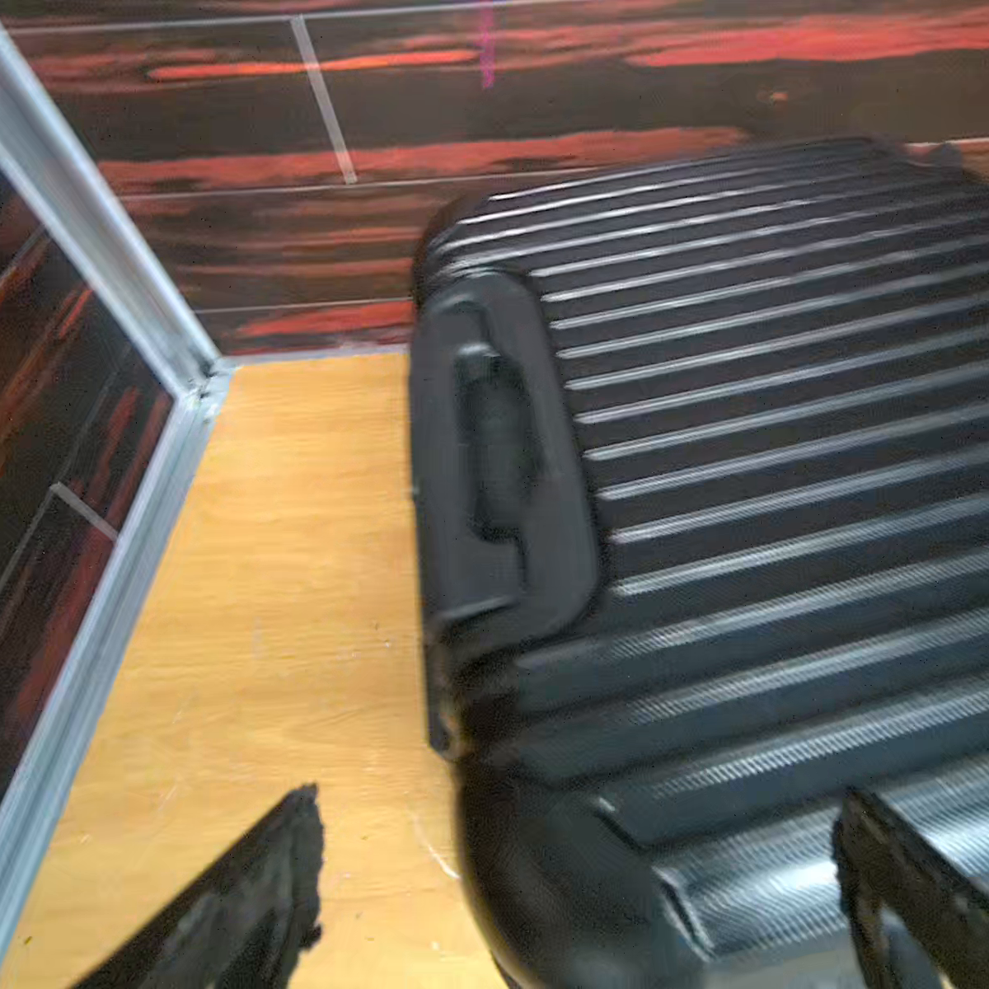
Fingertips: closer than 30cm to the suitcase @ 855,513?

yep

